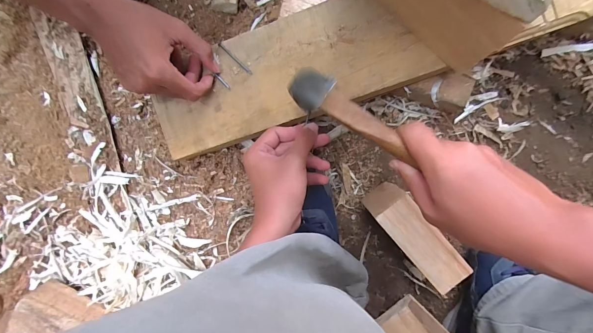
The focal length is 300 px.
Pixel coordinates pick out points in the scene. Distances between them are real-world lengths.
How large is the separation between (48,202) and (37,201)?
1.5cm

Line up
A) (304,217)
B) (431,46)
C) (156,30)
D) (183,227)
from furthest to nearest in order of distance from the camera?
(183,227), (304,217), (431,46), (156,30)

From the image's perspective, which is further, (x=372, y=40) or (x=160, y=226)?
(x=160, y=226)

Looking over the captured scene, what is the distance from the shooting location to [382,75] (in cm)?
35.5

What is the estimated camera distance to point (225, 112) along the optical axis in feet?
1.23

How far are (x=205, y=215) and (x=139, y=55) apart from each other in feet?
0.80

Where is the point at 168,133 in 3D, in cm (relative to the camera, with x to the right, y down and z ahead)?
(-16.3, -4.2, 38.3)

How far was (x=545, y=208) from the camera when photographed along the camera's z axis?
213 mm

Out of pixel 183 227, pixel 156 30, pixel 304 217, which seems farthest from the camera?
pixel 183 227

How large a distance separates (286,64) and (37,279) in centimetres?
48.9

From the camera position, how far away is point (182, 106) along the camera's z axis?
0.38 metres

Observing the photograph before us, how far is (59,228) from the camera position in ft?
1.47

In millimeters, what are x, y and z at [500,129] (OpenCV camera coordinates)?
(303, -55, 445)

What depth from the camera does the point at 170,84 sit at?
309mm

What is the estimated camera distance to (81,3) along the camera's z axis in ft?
0.94

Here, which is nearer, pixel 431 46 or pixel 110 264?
pixel 431 46

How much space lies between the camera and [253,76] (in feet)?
1.20

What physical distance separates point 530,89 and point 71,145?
691 millimetres

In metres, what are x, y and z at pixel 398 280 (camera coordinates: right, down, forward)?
(0.164, 0.183, 0.482)

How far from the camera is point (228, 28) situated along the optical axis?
1.503 feet

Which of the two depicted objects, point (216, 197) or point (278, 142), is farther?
point (216, 197)

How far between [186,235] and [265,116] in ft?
0.75

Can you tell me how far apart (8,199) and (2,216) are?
0.02 meters
